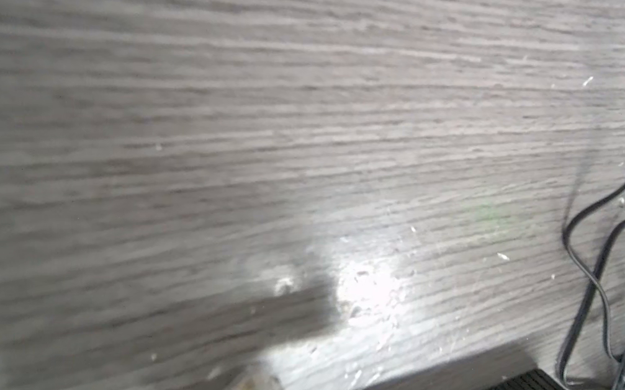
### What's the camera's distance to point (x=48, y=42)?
2.8 inches

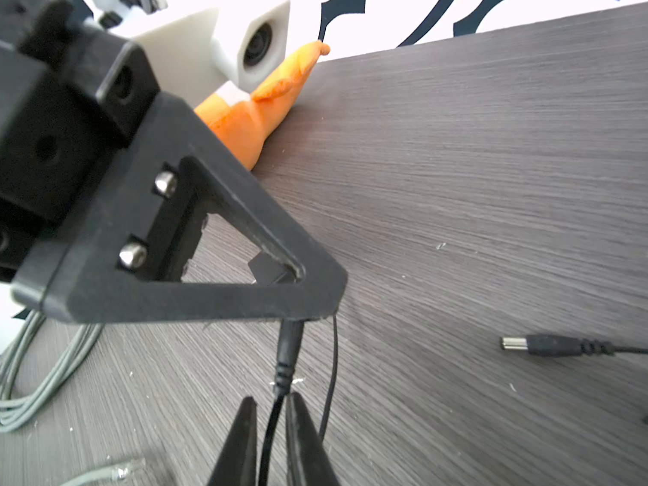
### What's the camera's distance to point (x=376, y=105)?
12.0 inches

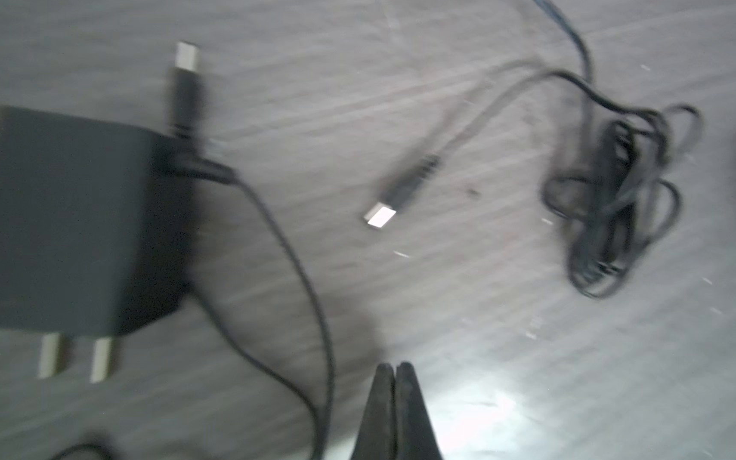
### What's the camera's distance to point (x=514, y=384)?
4.6 inches

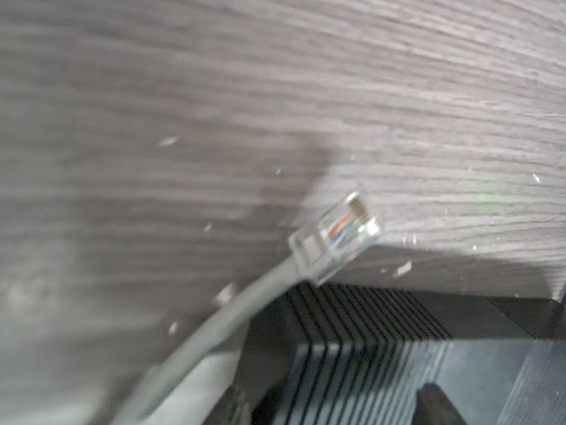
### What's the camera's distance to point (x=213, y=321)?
4.1 inches

